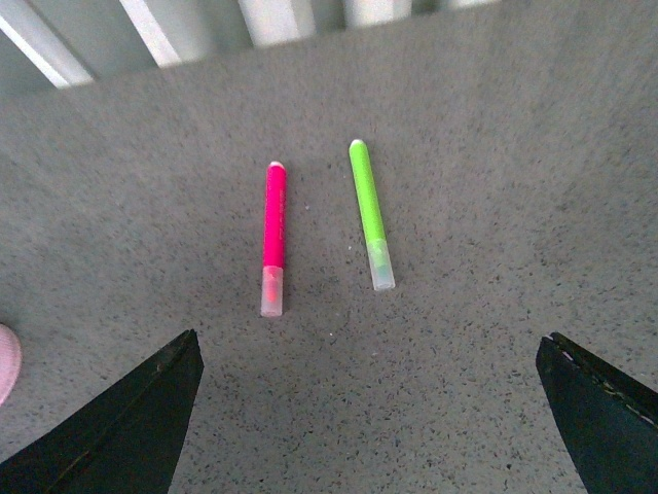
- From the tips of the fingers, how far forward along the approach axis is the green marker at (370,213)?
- 21.1 cm or so.
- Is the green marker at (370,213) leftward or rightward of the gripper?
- From what I can see, right.
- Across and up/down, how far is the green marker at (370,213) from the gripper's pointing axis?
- Go 2.3 cm to the right and 6.2 cm down.
